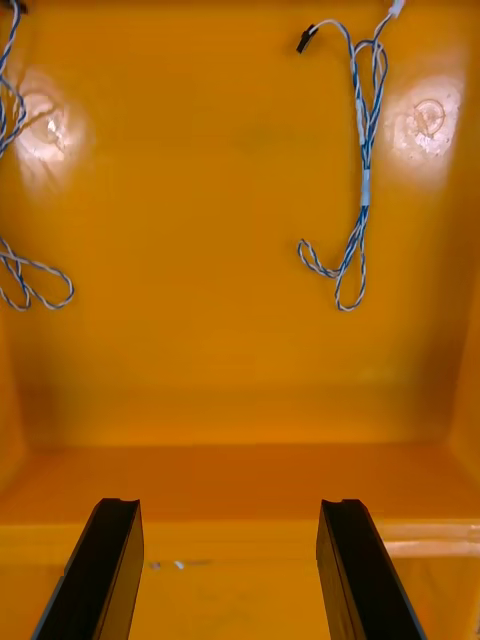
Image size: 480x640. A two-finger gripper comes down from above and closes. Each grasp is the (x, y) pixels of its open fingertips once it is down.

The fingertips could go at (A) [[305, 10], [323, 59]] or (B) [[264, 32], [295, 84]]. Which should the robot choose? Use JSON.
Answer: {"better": "A", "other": "misses"}

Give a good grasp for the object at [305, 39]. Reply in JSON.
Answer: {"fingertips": [[302, 4], [329, 60]]}

